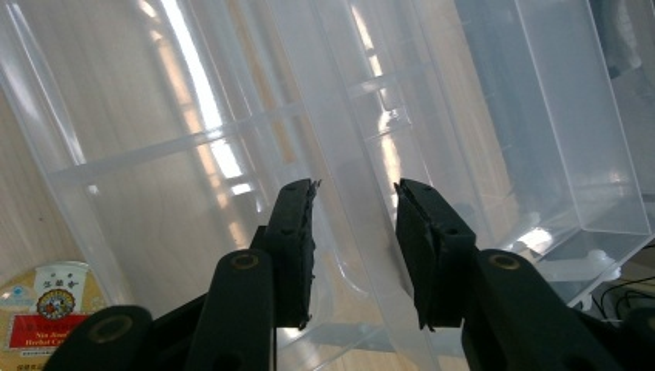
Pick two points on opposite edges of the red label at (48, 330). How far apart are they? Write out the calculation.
Actual span: about 1.5 cm
Edges: (48, 320), (48, 347)
Span in the image = 347 - 320 = 27 px
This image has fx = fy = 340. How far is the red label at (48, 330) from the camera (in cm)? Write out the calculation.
Distance = focal length * actual span / span in the image = 340 * 1.5 / 27 = 18.9 cm
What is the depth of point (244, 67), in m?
0.266
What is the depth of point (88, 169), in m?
0.225
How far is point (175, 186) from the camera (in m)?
0.245
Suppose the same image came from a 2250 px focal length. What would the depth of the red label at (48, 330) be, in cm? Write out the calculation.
Distance = focal length * actual span / span in the image = 2250 * 1.5 / 27 = 125.0 cm
